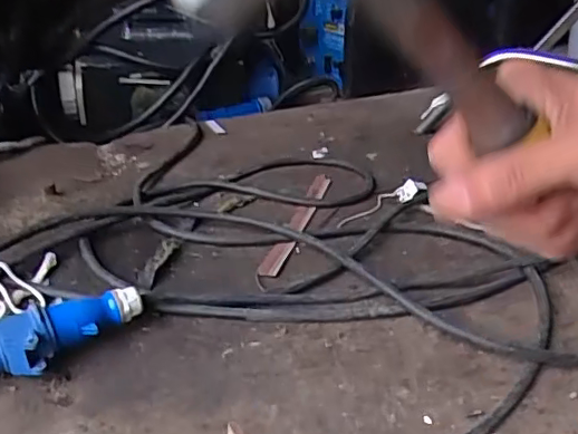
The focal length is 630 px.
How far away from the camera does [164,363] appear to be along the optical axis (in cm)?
62.9

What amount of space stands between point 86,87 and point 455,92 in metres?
1.140

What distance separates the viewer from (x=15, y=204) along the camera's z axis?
2.993ft

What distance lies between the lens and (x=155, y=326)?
67.8 centimetres

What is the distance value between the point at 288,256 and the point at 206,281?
10.9cm

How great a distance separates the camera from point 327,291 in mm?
735

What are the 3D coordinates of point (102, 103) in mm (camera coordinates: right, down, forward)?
(-381, -232, 1303)

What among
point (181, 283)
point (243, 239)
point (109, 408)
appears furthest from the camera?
point (243, 239)

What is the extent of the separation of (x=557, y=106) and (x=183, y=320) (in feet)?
1.658

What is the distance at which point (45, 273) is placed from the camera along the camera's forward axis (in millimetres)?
747

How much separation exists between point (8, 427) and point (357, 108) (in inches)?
38.65

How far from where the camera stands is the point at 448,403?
58.6cm

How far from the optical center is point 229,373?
61.7 centimetres

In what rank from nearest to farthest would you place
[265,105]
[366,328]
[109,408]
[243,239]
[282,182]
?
[109,408]
[366,328]
[243,239]
[282,182]
[265,105]

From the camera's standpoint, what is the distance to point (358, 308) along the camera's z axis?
2.302ft

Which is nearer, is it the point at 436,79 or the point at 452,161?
the point at 436,79

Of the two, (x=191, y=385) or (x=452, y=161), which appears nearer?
(x=452, y=161)

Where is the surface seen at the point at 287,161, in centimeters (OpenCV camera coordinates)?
(-0.3, -9.3, 106.5)

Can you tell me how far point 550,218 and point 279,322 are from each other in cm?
44.0

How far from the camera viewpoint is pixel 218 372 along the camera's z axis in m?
0.620

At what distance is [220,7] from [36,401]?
0.500m

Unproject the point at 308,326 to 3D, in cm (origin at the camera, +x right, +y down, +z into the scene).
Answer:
(2.1, 11.8, 68.1)
